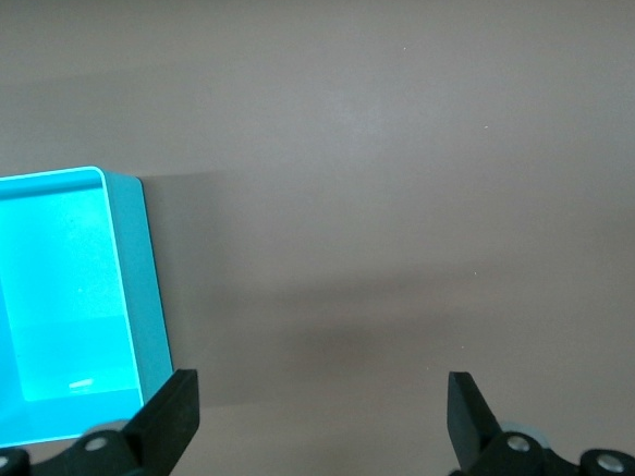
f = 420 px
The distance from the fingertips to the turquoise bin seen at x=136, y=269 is 44.8 cm.
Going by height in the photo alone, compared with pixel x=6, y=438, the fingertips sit higher.
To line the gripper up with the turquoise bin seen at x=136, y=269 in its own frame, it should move 26.1 cm left and 3.3 cm down.
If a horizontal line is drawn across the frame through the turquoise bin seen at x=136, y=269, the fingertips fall below it.
